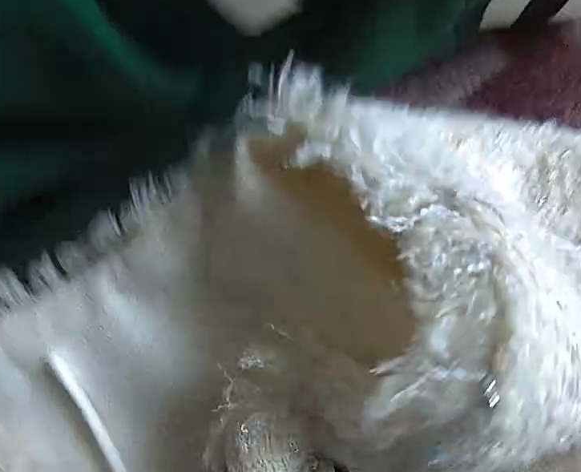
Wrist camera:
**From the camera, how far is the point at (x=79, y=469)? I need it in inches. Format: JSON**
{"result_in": 4.4}

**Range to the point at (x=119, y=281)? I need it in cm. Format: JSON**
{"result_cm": 11.8}

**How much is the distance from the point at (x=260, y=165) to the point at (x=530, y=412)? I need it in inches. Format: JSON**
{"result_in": 2.8}

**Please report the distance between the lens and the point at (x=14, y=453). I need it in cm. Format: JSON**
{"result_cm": 11.3}

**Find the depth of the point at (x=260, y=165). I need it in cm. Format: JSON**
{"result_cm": 10.3}

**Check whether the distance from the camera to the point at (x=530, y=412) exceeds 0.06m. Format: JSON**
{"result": true}

